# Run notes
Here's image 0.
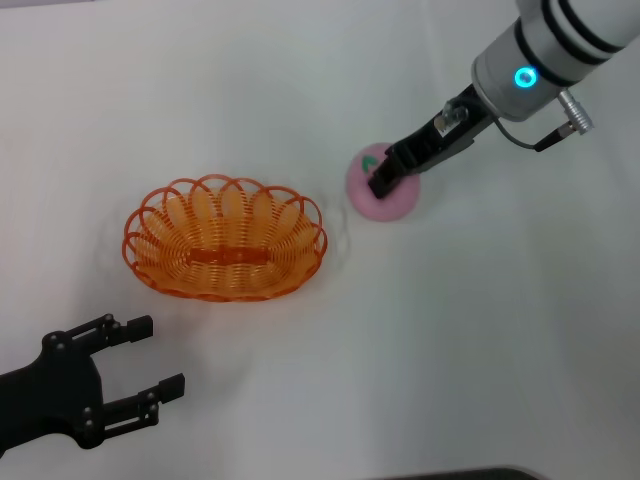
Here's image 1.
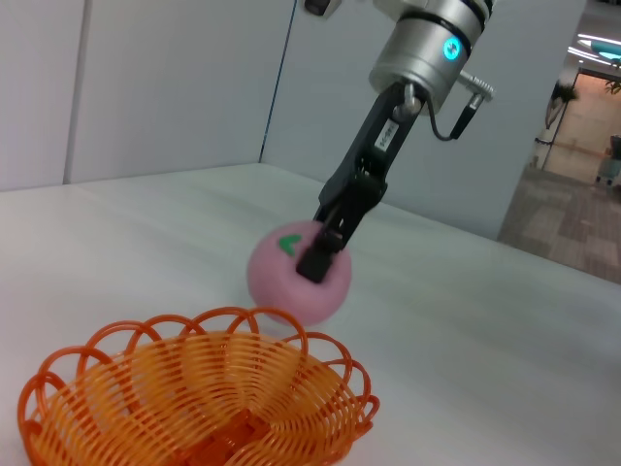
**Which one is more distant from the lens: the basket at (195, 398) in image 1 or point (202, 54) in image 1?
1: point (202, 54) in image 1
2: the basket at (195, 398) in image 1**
1: point (202, 54) in image 1

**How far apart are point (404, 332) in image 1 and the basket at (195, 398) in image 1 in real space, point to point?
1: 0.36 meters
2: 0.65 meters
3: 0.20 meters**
3: 0.20 meters

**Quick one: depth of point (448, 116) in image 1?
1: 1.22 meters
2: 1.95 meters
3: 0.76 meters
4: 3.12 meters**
3: 0.76 meters

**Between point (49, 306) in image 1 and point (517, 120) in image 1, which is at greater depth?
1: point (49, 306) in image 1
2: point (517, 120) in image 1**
2: point (517, 120) in image 1

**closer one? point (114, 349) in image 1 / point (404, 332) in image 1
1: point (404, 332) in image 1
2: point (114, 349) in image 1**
2: point (114, 349) in image 1

